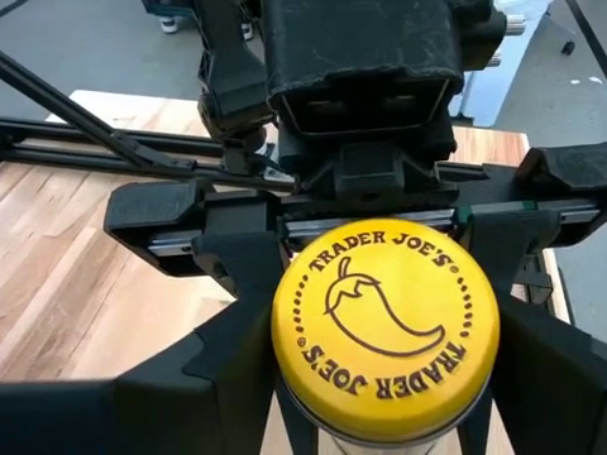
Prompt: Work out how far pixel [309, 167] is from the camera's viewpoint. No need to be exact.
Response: 148mm

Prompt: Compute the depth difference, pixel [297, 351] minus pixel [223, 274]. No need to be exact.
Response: -66mm

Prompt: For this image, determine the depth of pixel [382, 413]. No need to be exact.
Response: 72mm

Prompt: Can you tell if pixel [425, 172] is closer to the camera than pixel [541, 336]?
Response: nope

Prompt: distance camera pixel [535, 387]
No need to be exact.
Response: 72mm

